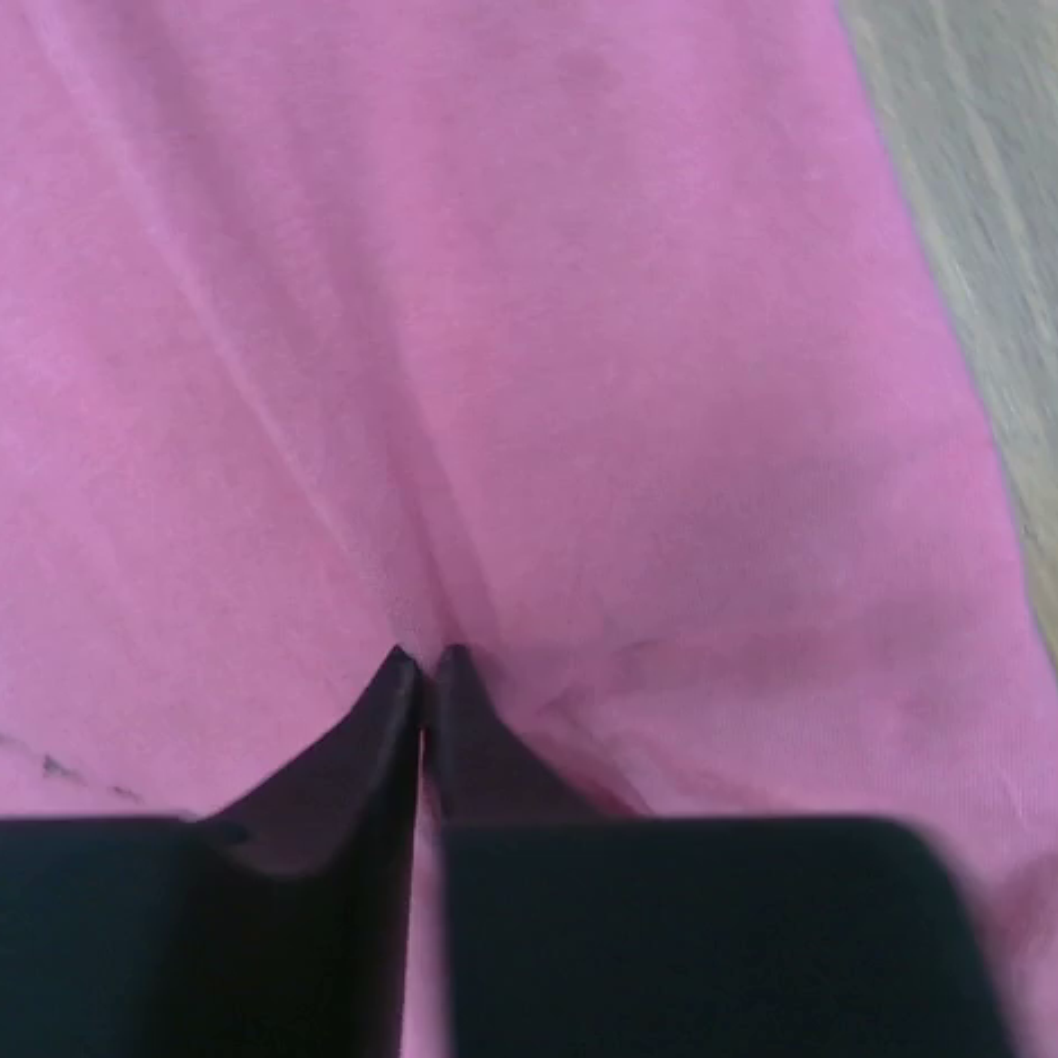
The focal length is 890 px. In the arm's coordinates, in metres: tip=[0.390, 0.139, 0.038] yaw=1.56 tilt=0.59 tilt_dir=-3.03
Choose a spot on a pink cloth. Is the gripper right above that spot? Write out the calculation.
Pink cloth: at (204, 351)
Spot straight below the gripper: (439, 625)
Offset right in the picture ≈ -0.041 m
Offset up in the picture ≈ 0.051 m
Picture right, in the arm's axes = (cos(yaw), sin(yaw)) = (cos(1.56), sin(1.56)) = (0.011, 1.000)
Picture up, in the arm's axes = (-sin(yaw), cos(yaw)) = (-1.000, 0.011)
Move = offset right × picture right + offset up × picture up = -0.041 × (0.011, 1.000) + 0.051 × (-1.000, 0.011) = (-0.051, -0.040) m
Target = tip + move = (0.390, 0.139) + (-0.051, -0.040) = (0.339, 0.099) m
Distance to move = √((-0.051)² + (-0.040)²) = 0.065 m
Lined up (within 0.02 m)? 0.065 ≥ 0.02, so no
